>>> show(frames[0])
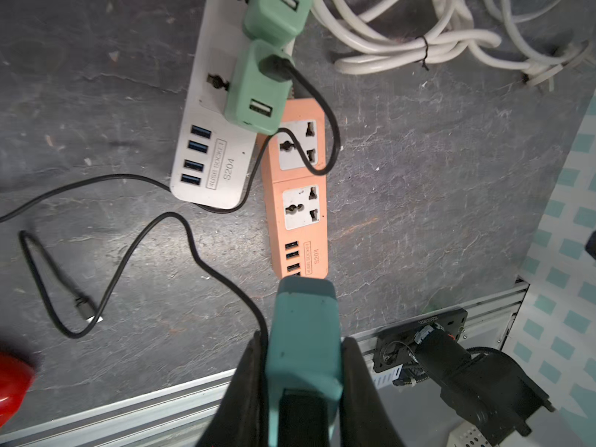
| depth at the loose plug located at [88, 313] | 20 cm |
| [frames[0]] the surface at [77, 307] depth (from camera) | 20 cm |
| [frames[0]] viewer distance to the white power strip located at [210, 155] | 17 cm |
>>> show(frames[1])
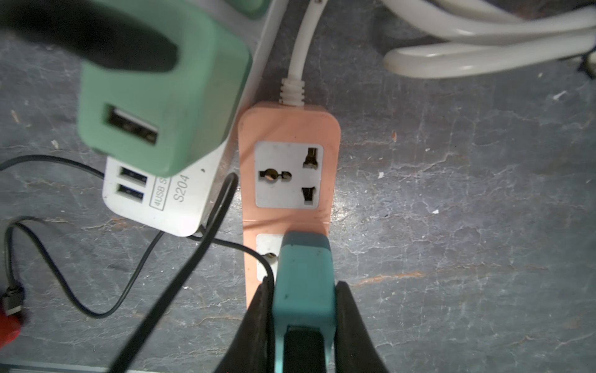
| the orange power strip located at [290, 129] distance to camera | 10 cm |
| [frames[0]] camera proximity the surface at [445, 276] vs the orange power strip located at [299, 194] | the orange power strip located at [299, 194] |
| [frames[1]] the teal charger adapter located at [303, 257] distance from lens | 10 cm |
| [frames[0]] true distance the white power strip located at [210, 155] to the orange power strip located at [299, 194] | 8 cm |
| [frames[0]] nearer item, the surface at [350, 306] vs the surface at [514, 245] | the surface at [350, 306] |
